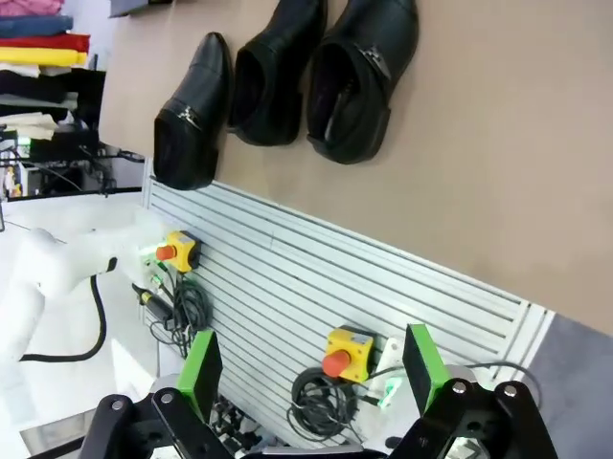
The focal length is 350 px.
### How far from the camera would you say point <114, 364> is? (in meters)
Somewhere near 1.083 m.

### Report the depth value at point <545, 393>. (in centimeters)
Estimated at 103.9 cm.

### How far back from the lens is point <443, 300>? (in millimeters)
The depth is 522 mm.

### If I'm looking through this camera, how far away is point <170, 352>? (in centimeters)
About 103.0 cm from the camera.

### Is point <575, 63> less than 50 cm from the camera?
yep

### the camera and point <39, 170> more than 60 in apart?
yep

